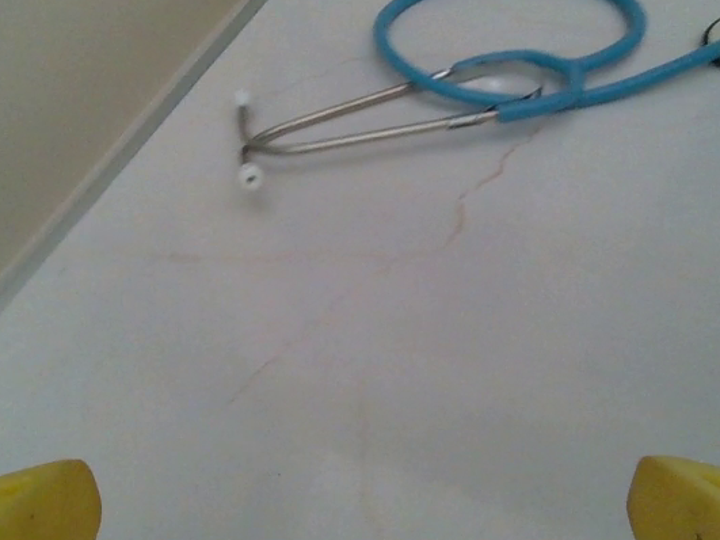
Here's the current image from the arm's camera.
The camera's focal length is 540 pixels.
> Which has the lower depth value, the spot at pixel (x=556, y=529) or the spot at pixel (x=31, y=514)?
The spot at pixel (x=31, y=514).
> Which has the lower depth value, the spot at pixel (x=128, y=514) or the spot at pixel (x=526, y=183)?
The spot at pixel (x=128, y=514).
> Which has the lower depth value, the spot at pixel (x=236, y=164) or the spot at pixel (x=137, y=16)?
The spot at pixel (x=236, y=164).
